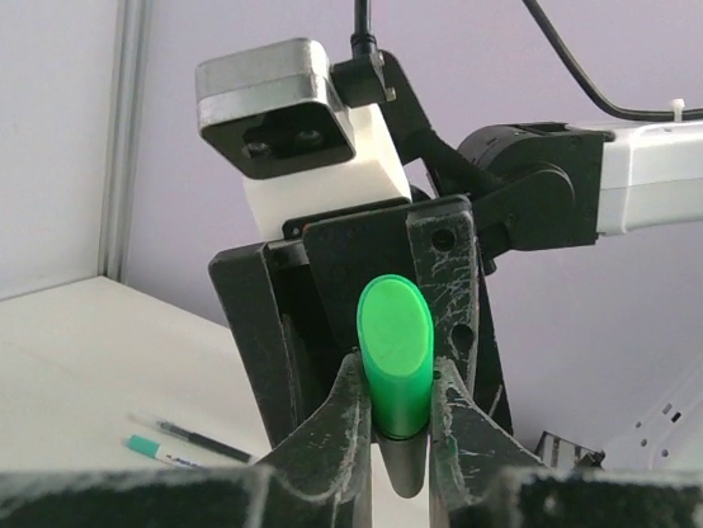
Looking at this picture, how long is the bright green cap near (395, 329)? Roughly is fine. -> Around 4 cm.
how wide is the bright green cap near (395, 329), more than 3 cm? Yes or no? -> No.
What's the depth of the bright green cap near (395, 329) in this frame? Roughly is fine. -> Around 11 cm.
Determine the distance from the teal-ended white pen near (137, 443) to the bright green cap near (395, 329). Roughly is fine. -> Around 49 cm.
